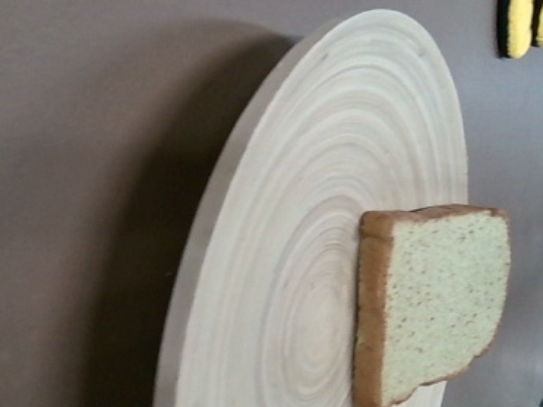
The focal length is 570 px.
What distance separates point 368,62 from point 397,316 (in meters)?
0.143

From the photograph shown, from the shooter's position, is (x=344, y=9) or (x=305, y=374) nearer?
(x=305, y=374)

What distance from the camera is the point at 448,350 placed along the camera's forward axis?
36.1 cm

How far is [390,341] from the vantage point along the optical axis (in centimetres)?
31.8

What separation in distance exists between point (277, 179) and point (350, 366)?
156mm

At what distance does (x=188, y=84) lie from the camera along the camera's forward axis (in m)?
0.207

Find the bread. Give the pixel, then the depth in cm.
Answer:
(435,302), 34.4 cm

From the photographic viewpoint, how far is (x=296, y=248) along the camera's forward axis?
0.845ft

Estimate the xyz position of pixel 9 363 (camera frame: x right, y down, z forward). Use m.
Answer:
(-0.074, 0.045, 0.151)

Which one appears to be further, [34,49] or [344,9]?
[344,9]

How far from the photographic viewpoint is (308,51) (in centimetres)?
18.9

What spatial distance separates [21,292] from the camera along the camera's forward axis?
15.3cm

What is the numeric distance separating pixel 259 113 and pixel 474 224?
9.25 inches

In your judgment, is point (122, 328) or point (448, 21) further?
point (448, 21)

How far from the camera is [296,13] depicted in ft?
0.877

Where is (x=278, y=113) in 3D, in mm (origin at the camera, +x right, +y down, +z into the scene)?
(2, -29, 184)

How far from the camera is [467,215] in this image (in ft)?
1.171
